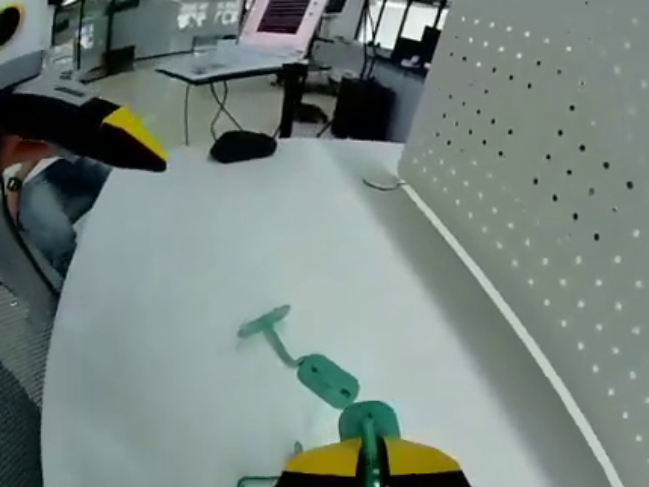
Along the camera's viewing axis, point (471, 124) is 30.7 centimeters out.
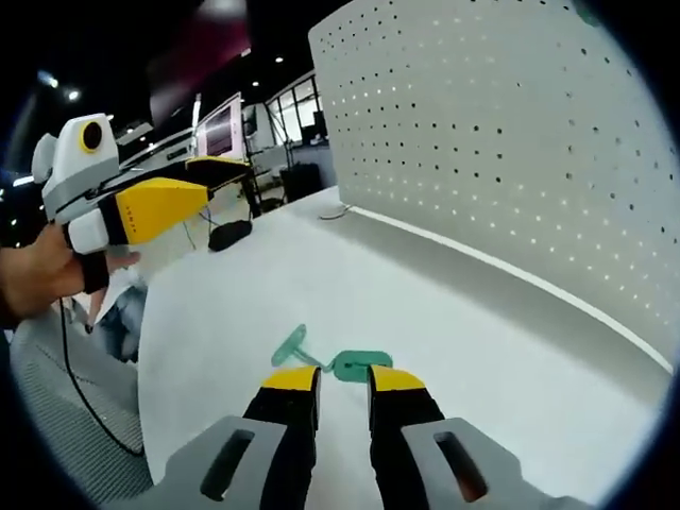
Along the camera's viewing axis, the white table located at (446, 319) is 18.4 centimeters out.
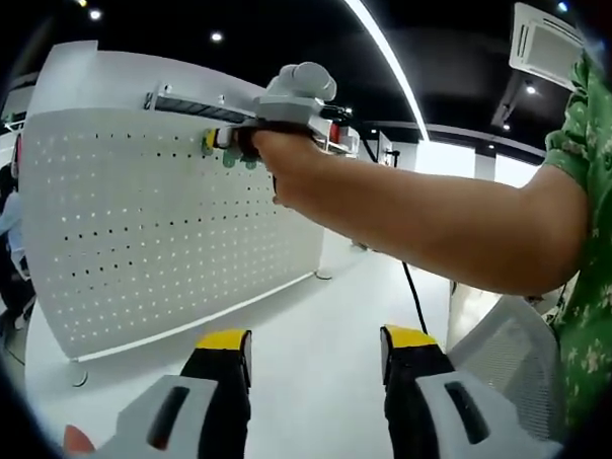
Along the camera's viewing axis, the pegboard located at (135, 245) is 24.0 centimeters out.
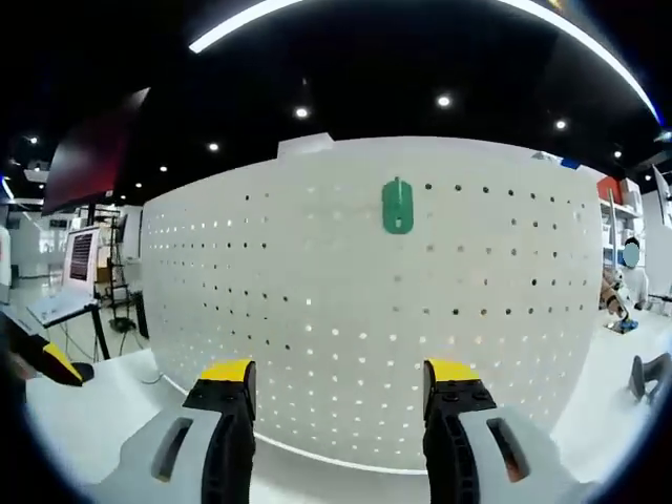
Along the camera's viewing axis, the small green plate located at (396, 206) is 17.5 centimeters out.
